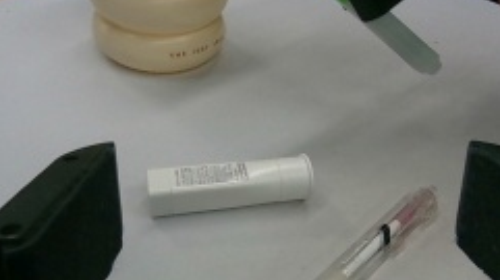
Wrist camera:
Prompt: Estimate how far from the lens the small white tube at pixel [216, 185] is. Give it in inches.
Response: 9.2 in

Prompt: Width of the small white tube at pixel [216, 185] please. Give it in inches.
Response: 0.9 in

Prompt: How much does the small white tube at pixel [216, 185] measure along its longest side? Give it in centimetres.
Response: 8.6 cm

